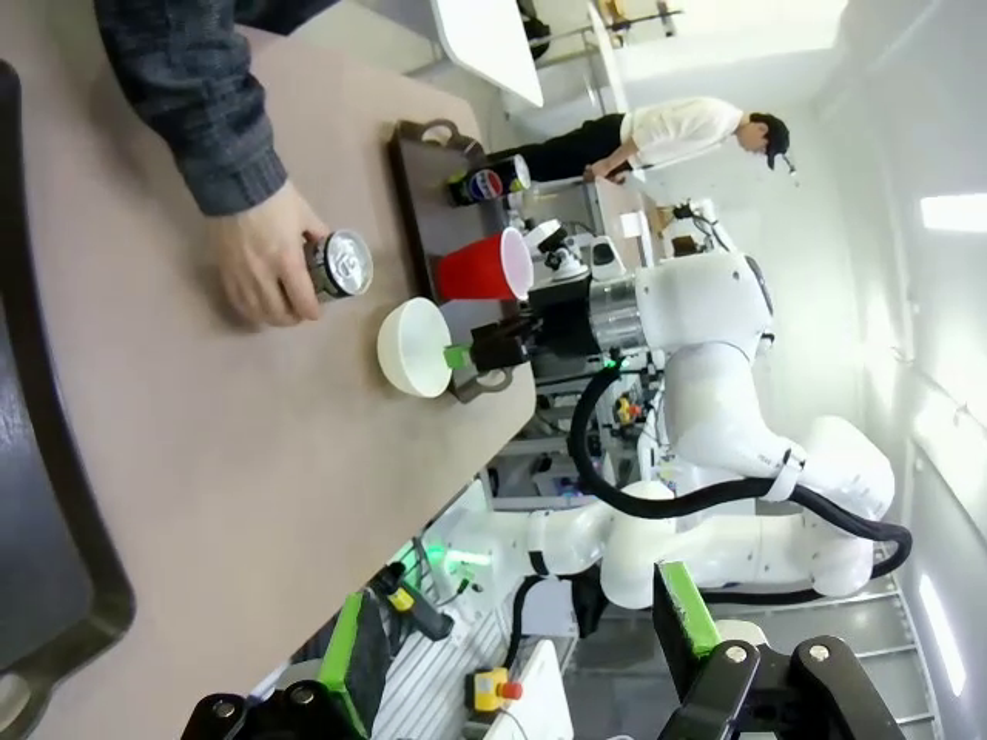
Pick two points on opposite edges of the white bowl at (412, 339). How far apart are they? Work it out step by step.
Actual size ≈ 10.6 cm
Opposite edges: (414, 298), (414, 395)
Size in the image = 395 - 298 = 97 px
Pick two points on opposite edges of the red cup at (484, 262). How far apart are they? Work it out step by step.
Actual size ≈ 7.9 cm
Opposite edges: (484, 238), (485, 298)
Size in the image = √((485 - 484)² + (298 - 238)²) = 60 px
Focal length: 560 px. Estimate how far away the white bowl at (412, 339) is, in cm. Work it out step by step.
Distance from the camera = focal length × actual size / size in the image = 560 × 10.6 / 97 = 61.2 cm
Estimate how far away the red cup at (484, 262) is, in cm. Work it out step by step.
Distance from the camera = focal length × actual size / size in the image = 560 × 7.9 / 60 = 73.7 cm
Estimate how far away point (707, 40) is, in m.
3.195
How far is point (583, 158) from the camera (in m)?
2.397
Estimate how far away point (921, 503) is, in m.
2.949
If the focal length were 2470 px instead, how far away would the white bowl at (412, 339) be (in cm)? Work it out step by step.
Distance from the camera = focal length × actual size / size in the image = 2470 × 10.6 / 97 = 269.9 cm
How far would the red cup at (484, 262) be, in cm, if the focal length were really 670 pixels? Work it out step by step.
Distance from the camera = focal length × actual size / size in the image = 670 × 7.9 / 60 = 88.2 cm
